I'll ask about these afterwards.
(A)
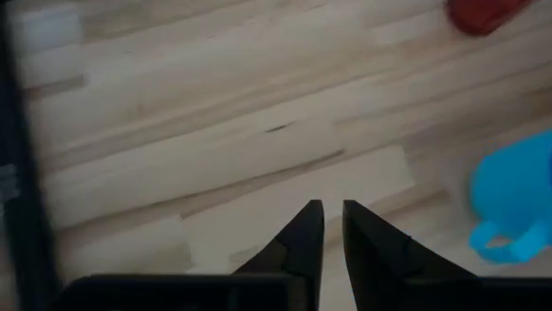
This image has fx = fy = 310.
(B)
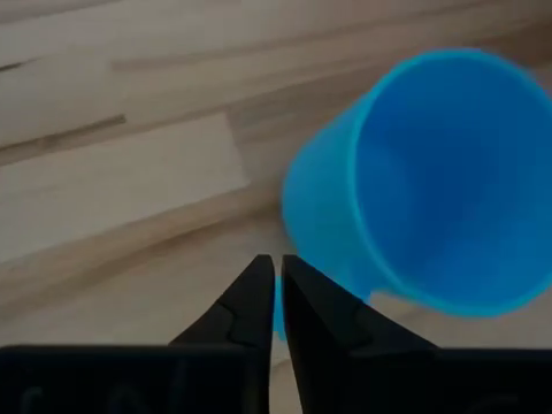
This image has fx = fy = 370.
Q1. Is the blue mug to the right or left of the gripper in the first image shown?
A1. right

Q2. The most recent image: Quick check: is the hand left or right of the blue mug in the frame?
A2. left

